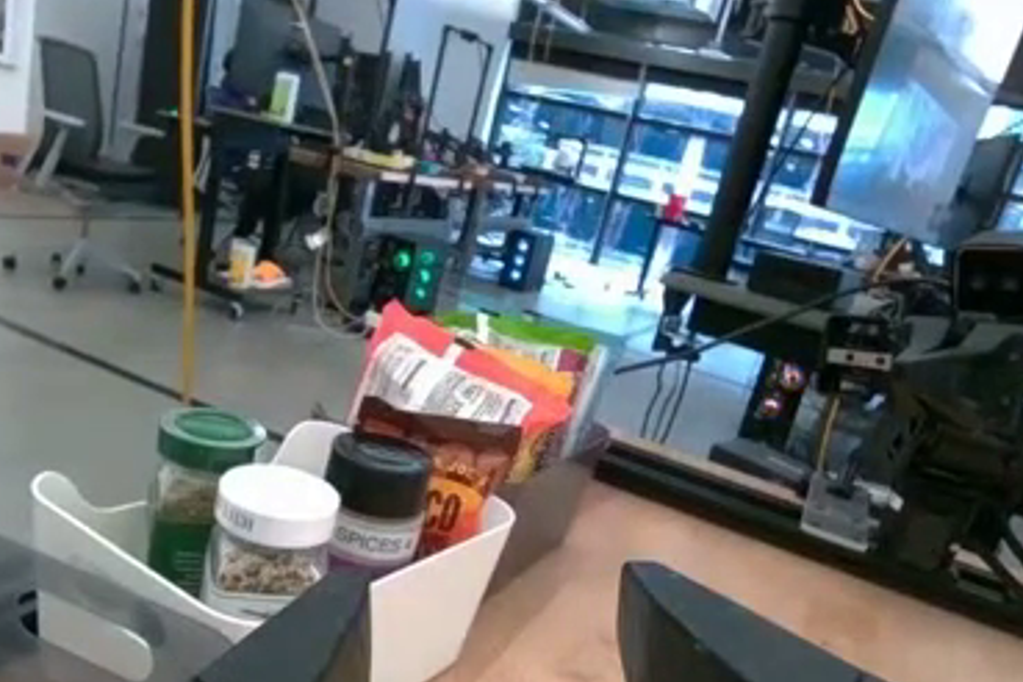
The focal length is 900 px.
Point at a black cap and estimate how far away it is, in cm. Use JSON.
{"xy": [378, 469], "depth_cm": 36.2}
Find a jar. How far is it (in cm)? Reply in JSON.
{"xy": [278, 500], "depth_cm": 32.2}
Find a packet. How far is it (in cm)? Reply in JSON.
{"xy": [469, 444], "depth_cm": 41.9}
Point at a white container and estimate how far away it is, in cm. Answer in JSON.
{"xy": [428, 597], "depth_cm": 38.4}
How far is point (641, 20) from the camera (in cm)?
531.8
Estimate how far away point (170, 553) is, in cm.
36.6
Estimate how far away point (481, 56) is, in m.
5.440
